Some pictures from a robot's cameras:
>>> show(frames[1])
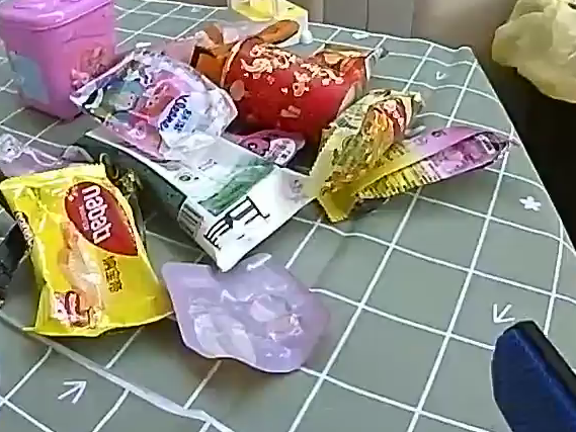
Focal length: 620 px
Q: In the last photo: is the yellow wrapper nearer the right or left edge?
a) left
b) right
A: a
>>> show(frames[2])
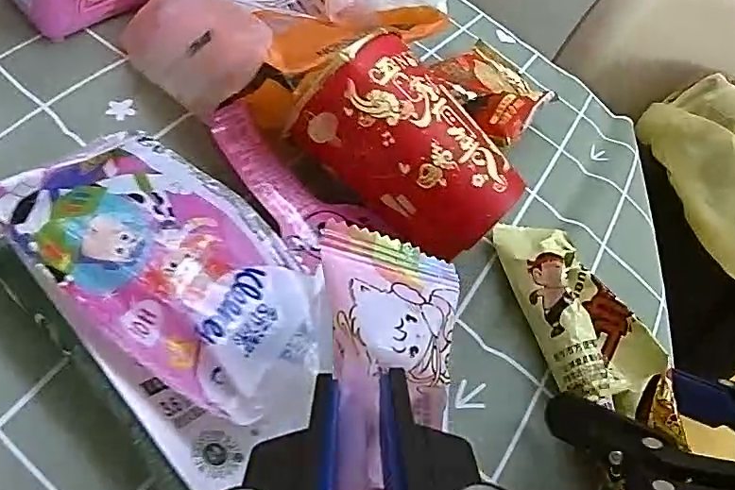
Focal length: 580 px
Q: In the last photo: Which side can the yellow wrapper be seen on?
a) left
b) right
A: b
